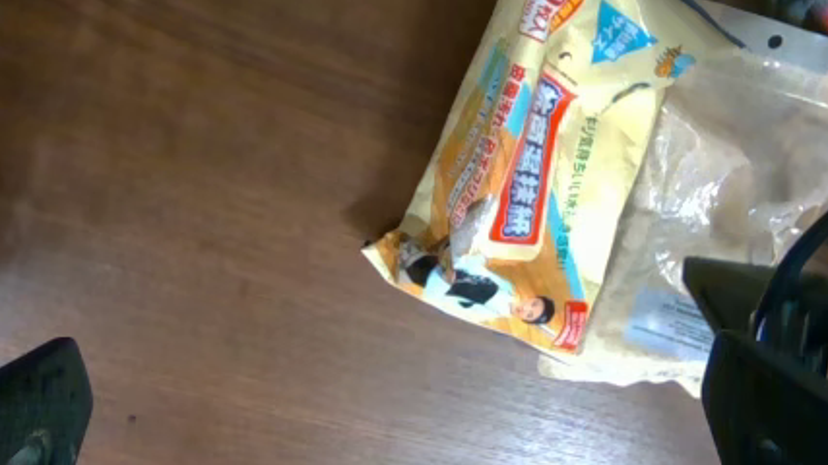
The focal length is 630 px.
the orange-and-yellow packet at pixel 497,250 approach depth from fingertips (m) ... 0.175
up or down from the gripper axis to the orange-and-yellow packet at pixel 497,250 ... down
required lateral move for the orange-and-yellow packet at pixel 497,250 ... right
